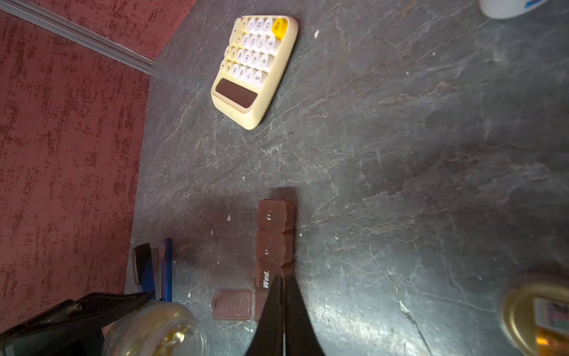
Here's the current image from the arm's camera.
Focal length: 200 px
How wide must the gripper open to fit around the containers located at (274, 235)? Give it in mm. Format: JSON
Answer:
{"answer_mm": 40}
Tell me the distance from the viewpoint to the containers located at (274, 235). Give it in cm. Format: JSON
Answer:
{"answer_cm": 19.3}
